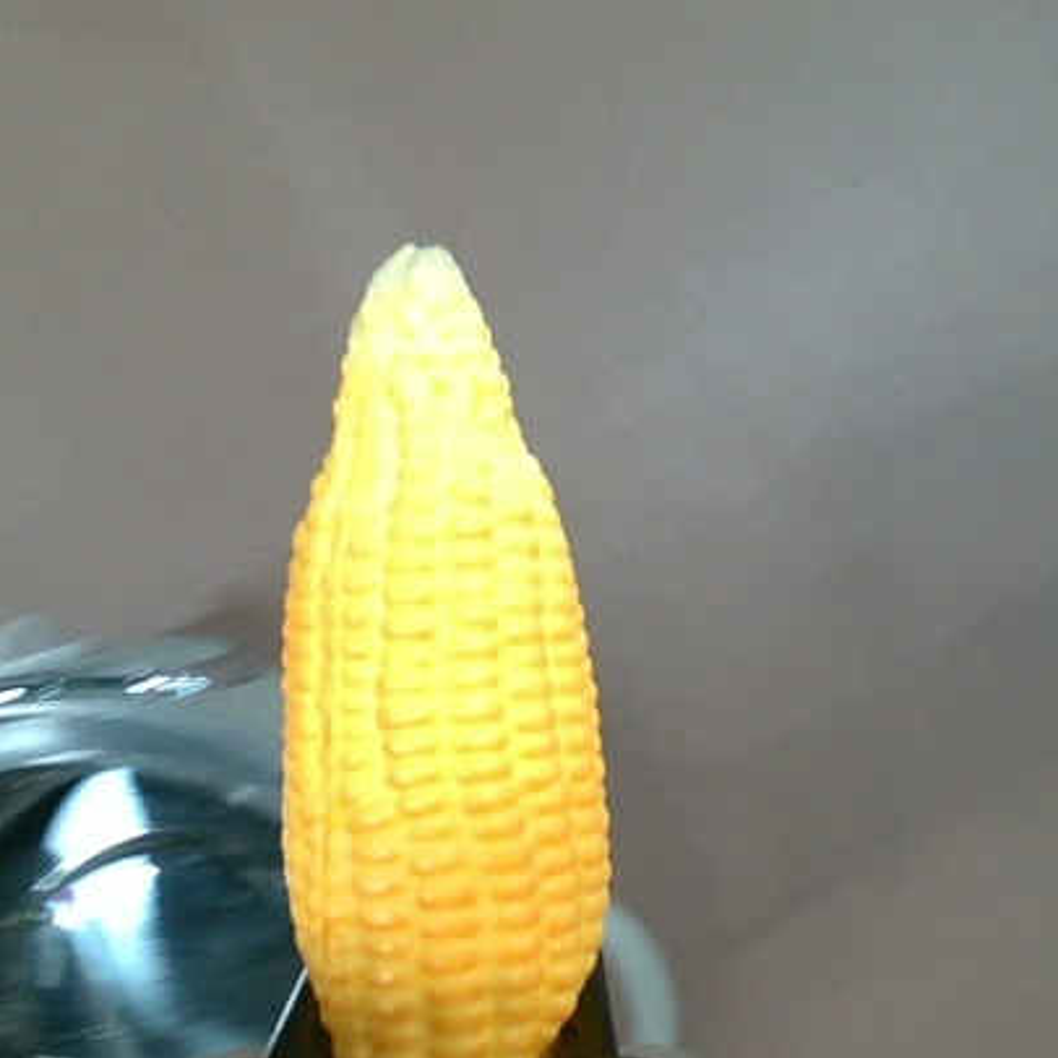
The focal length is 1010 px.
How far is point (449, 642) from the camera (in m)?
0.127
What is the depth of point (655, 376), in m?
0.372
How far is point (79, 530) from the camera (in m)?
0.374
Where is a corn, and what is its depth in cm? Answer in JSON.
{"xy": [446, 770], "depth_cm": 12.6}
